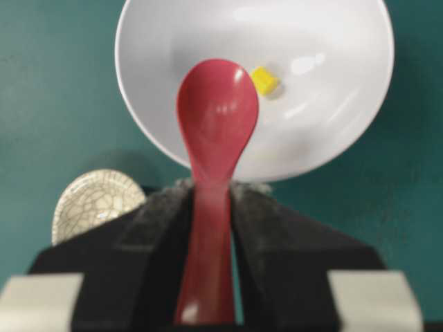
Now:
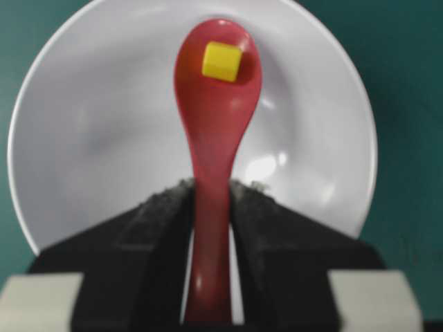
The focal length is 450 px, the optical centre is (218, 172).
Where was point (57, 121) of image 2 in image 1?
[150, 21]
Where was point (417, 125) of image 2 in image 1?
[426, 70]
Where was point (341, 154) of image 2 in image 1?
[366, 64]
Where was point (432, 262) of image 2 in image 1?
[431, 180]
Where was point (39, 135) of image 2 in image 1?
[137, 27]
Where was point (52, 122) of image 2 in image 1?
[147, 21]
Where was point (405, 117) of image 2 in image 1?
[416, 63]
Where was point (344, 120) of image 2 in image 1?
[370, 37]
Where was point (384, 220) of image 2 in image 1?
[394, 142]
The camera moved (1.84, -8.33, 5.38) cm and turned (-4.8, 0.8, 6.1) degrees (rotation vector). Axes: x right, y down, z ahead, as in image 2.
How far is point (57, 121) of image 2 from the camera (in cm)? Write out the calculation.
Same point in image 1: (150, 21)
Lens distortion: small
Without the rotation = (150, 21) rotated by (4.8, -0.8, -6.1) degrees = (123, -14)
Disparity in y = -14 - 121 = -135 px
Pixels from centre = -14 - 172 = -186 px
Depth = (focal length * move down - pixels from centre * move ahead) / disparity = (450 * (-8.33) - (-186) * 5.38) / (-135) = (-3748.5 - (-1000.68)) / (-135) = -2747.82 / (-135) = 20.4 cm
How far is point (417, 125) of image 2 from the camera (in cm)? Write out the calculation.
Same point in image 1: (426, 70)
Lens distortion: small
Without the rotation = (426, 70) rotated by (4.8, -0.8, -6.1) degrees = (409, 8)
Disparity in y = 8 - 125 = -117 px
Pixels from centre = 8 - 172 = -164 px
Depth = (focal length * move down - pixels from centre * move ahead) / disparity = (450 * (-8.33) - (-164) * 5.38) / (-117) = (-3748.5 - (-882.32)) / (-117) = -2866.18 / (-117) = 24.5 cm
